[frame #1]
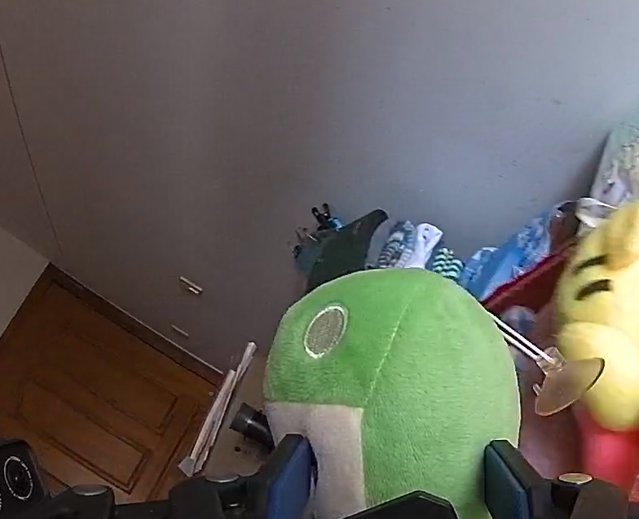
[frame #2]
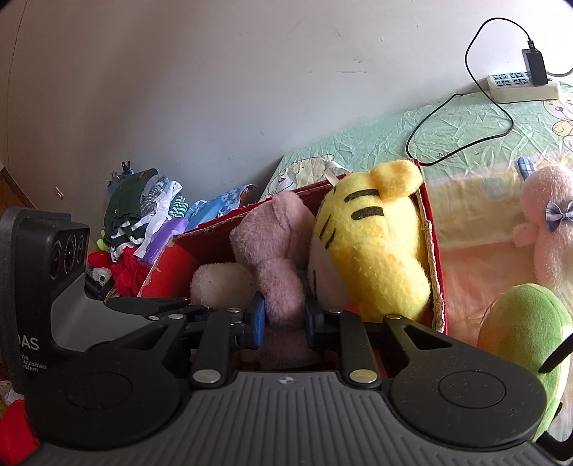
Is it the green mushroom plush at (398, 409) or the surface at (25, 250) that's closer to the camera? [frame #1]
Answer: the green mushroom plush at (398, 409)
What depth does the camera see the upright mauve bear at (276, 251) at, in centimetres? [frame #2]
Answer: 15.0 cm
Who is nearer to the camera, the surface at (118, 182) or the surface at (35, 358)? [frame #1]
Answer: the surface at (118, 182)
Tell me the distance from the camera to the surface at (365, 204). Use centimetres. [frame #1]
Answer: 115.1 cm
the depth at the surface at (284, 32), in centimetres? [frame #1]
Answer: 88.8 cm
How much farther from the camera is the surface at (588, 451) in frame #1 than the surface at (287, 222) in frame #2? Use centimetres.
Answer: 6.3 cm
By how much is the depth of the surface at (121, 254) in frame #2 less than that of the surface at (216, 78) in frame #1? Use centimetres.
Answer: 37.1 cm
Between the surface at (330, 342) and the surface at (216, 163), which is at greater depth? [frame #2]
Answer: the surface at (216, 163)
